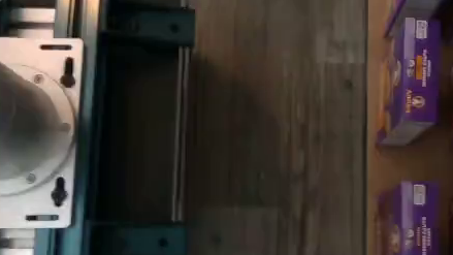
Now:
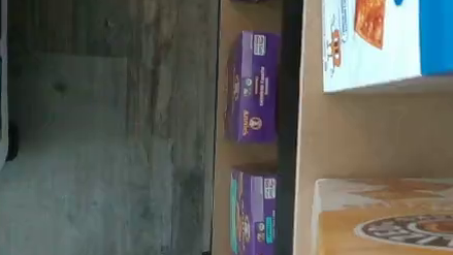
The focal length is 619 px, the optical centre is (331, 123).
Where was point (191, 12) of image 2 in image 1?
[336, 160]
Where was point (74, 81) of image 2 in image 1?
[229, 232]
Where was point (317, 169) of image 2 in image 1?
out of view
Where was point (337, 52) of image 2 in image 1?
out of view
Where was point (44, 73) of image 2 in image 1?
[202, 226]
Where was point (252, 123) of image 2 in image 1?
out of view
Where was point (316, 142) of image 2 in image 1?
out of view
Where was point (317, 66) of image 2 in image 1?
out of view
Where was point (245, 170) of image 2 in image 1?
out of view
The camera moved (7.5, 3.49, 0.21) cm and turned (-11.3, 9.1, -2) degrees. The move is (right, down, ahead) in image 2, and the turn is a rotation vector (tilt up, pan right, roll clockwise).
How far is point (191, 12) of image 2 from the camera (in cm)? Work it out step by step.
Match in image 1: (336, 160)
Lens distortion: small
Corrected for the turn = (336, 160) rotated by (11.3, -9.1, 2) degrees = (237, 35)
Disparity in x = 237 - 191 = 46 px
Pixels from centre = 237 - 331 = -94 px
Depth = (focal length · move right - pixels from centre · move ahead) / disparity = (619 · 7.5 - (-94) · 0.21) / 46 = (4642.5 - (-19.74)) / 46 = 4662.24 / 46 = 101.4 cm
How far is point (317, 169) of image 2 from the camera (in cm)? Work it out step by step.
Match in image 1: out of view, so can't triangulate
Estimated depth ≈ 32.8 cm
